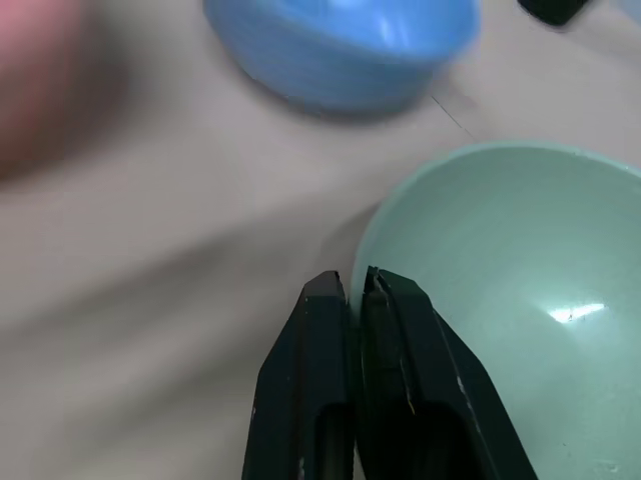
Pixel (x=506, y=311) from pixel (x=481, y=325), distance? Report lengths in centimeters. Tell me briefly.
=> ~1.0 centimeters
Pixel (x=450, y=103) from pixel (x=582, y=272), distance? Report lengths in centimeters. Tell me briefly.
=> ~12.3 centimeters
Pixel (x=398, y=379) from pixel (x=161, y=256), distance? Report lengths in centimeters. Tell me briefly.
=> ~9.4 centimeters
